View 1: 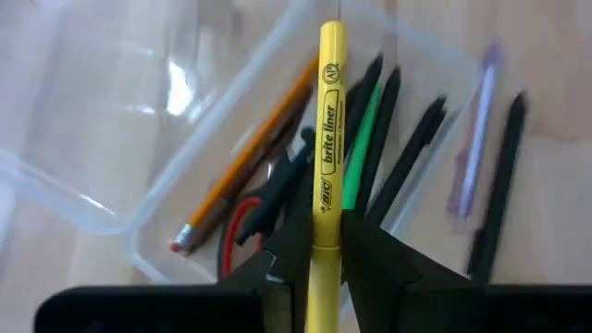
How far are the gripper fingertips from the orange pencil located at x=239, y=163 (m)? The orange pencil located at x=239, y=163 is 0.129 metres away.
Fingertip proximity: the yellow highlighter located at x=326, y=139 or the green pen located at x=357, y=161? The yellow highlighter is the nearer one.
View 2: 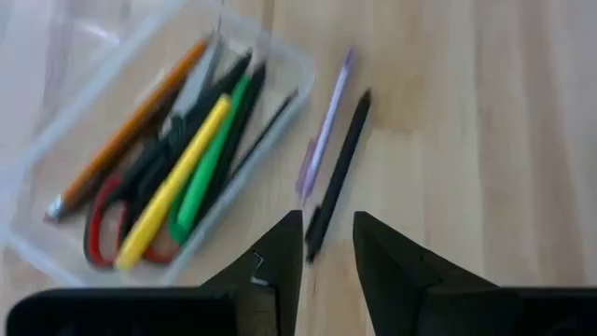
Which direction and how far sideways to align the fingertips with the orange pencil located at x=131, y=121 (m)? 0.147 metres left, roughly.
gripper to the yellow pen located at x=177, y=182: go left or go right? Easy: left.
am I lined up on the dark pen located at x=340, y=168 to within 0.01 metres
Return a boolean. false
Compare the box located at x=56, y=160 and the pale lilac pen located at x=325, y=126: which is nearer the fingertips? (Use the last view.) The answer is the pale lilac pen.
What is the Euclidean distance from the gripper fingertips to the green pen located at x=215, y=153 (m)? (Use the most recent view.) Looks like 0.148 metres.
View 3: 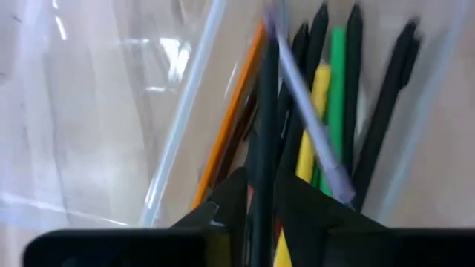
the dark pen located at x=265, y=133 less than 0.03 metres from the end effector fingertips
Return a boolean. false
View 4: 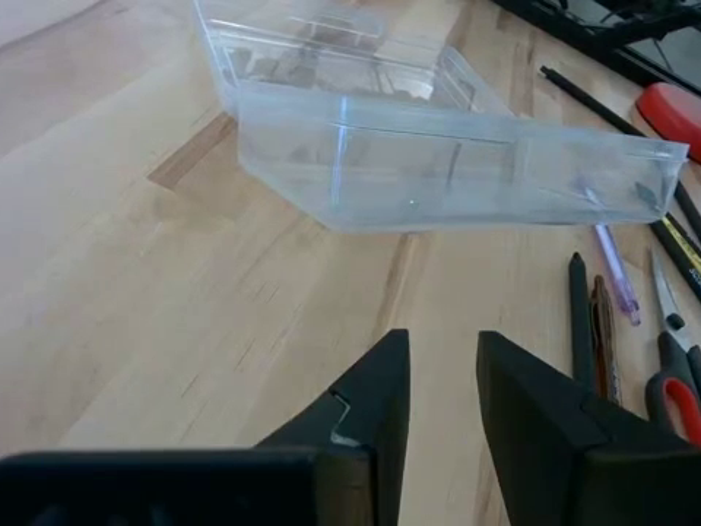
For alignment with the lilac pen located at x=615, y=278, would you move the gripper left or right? Looks like right.
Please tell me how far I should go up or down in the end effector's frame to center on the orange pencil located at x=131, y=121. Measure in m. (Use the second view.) I'd say 0.011 metres up.
